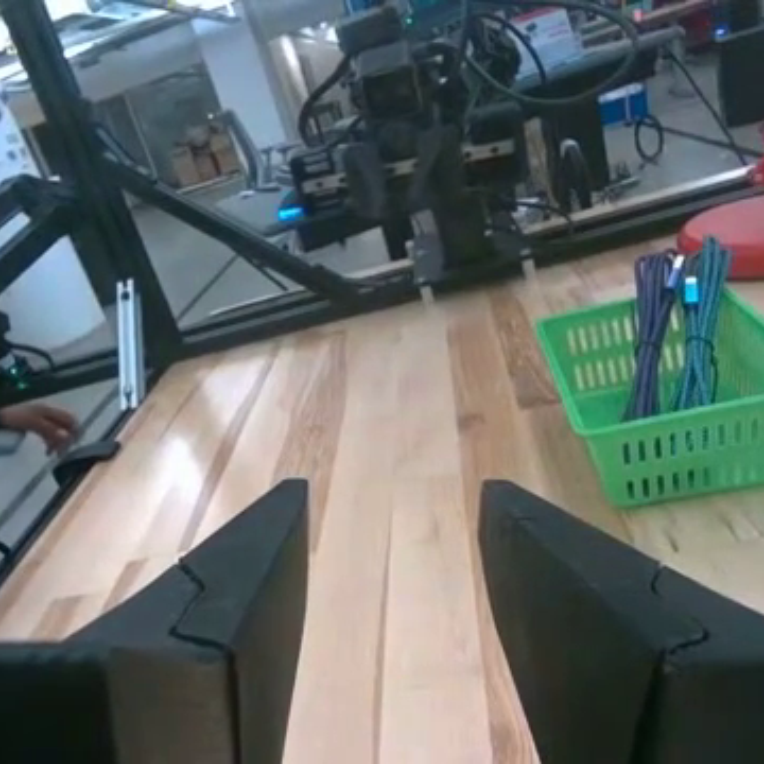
> How far sideways must you move the gripper to be aligned with the green basket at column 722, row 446? I need it in millimeters. Roughly is fine. Number only. Count right as positive.
169
> How far ahead of the fingertips is the green basket, measured along the gripper's pointing direction? I need it in millimeters. Roughly is fine. Number only.
188
